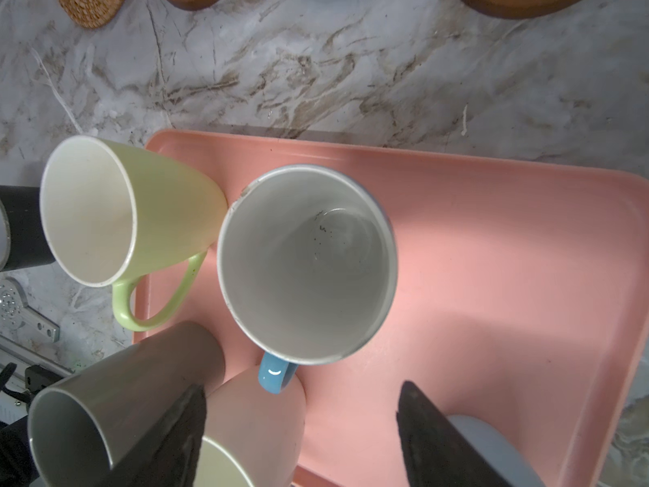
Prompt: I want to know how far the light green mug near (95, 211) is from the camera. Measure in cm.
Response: 18 cm

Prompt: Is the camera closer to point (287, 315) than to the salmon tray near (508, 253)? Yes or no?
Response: Yes

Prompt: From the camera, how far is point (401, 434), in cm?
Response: 9 cm

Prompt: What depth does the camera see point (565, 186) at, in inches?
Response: 7 in

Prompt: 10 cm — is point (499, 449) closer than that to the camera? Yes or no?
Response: No

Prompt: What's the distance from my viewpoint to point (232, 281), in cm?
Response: 13 cm

